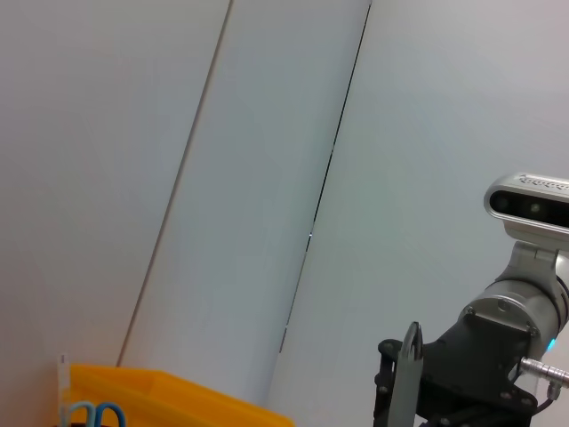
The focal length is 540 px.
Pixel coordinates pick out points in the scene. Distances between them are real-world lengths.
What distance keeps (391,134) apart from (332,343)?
14.89 inches

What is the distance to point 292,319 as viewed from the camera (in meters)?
0.949

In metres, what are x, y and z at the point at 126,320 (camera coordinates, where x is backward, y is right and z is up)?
(-0.593, -0.165, -0.115)

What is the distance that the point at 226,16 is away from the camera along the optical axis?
0.665 metres

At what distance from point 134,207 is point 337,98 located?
1.714ft

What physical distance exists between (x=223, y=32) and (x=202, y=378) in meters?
0.454

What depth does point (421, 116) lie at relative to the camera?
945mm

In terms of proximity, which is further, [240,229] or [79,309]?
[240,229]

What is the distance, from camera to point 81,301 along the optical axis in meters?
0.535

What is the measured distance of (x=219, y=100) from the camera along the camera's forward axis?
2.213 ft

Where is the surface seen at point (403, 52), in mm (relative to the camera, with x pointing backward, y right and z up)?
(-996, 228, 297)

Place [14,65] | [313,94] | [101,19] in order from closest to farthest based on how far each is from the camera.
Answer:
[14,65]
[101,19]
[313,94]

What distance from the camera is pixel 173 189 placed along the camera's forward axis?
2.045ft

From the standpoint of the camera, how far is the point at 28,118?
457 mm

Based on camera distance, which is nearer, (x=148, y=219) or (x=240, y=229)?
(x=148, y=219)

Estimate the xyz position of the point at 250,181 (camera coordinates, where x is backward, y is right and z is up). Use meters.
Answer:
(-0.765, -0.040, 0.049)

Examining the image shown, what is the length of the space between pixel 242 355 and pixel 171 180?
336 mm

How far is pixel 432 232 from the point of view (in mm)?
883

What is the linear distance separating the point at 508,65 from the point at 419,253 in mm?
347

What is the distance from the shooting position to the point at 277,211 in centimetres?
85.3

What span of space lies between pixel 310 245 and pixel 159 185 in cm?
42.4

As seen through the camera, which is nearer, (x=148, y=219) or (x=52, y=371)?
(x=52, y=371)

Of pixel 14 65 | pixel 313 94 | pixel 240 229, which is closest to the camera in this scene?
pixel 14 65
